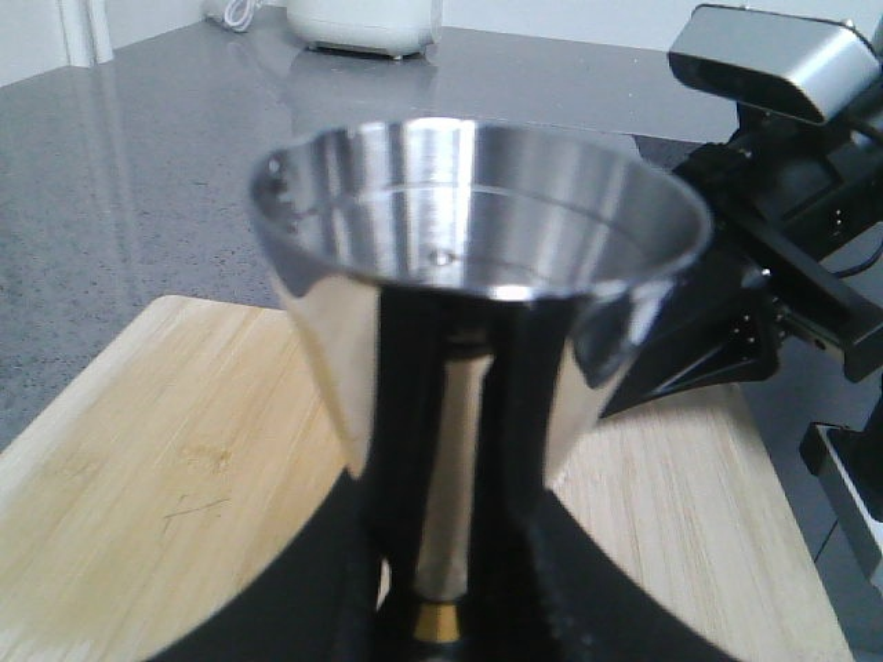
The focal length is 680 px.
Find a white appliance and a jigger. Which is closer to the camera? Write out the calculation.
White appliance: pixel (396, 28), depth ~ 93.4 cm
Jigger: pixel (476, 272), depth ~ 12.0 cm
Comparison: 12.0 < 93.4
Closer to the camera: jigger
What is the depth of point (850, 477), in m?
0.434
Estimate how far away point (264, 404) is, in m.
0.272
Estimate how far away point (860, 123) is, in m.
0.270
